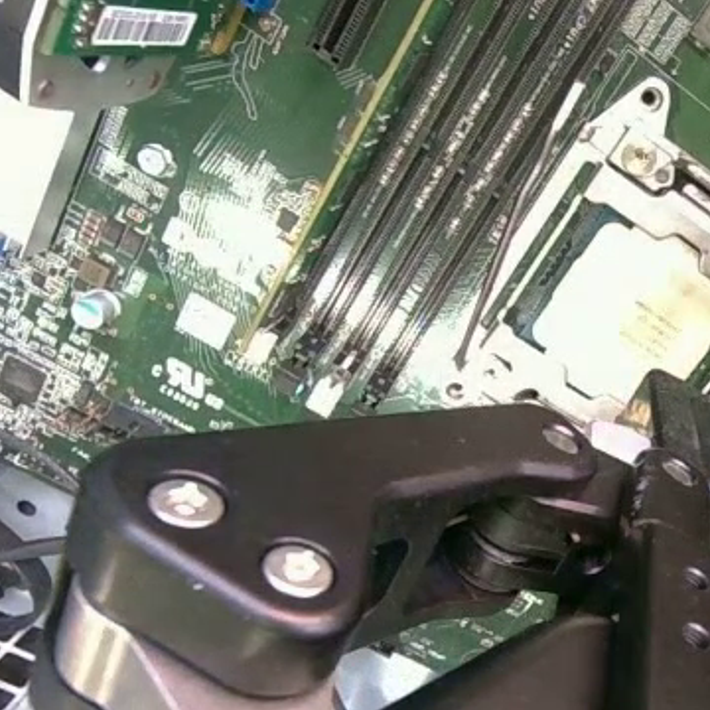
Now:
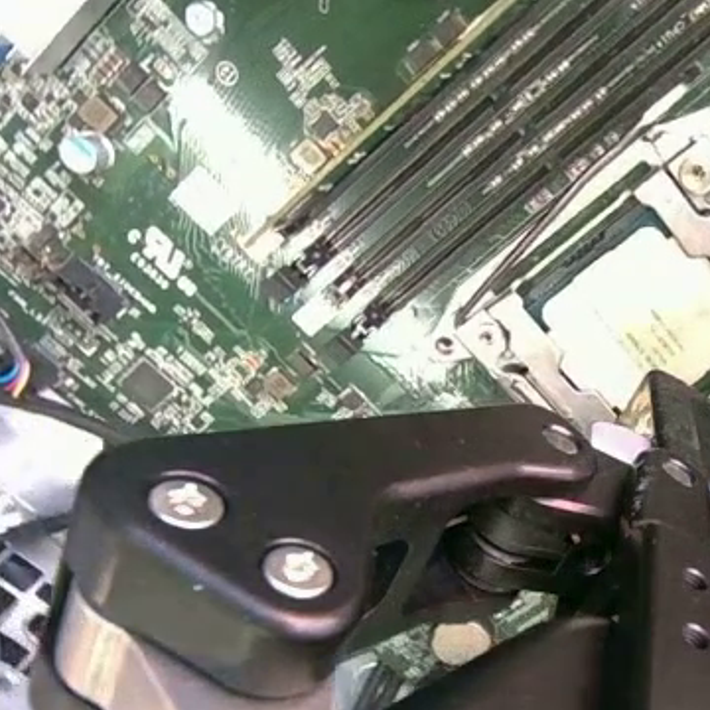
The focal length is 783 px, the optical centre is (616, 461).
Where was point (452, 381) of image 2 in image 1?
hidden
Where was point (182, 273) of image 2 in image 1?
[206, 391]
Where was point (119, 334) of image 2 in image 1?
hidden
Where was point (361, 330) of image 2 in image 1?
[372, 398]
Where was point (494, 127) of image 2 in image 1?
[436, 173]
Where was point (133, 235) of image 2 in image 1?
[156, 370]
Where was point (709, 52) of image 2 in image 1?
[617, 35]
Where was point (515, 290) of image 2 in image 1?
[503, 321]
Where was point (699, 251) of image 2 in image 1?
[666, 231]
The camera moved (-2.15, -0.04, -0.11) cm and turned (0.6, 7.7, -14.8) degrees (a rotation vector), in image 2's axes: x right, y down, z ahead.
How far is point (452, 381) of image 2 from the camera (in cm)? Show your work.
Same point in image 1: hidden, so can't triangulate
Depth by eye: about 22.8 cm
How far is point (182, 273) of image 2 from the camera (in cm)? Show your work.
Same point in image 1: (206, 391)
Lens distortion: small
Corrected for the turn = (206, 391) rotated by (-0.6, -7.7, 14.8) degrees = (97, 269)
Disparity in x = 97 - 182 = -85 px
Pixels from centre = 97 - 616 = -519 px
Depth = (focal length * move right - pixels from centre * move ahead) / disparity = (783 * (-2.15) - (-519) * (-0.11)) / (-85) = (-1683.45 - 57.09) / (-85) = -1740.54 / (-85) = 20.5 cm
